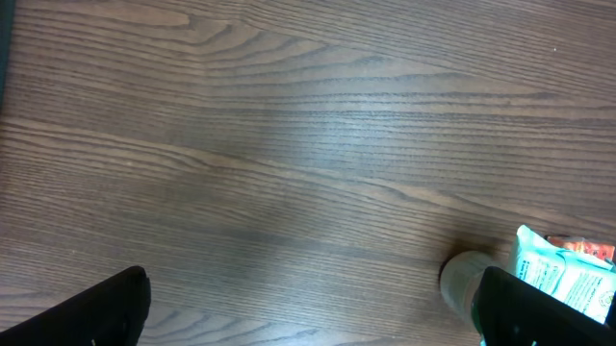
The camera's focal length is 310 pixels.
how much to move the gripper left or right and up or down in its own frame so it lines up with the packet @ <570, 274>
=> Right: 7 inches, then down: 3 inches
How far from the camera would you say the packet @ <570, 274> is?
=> 9 inches
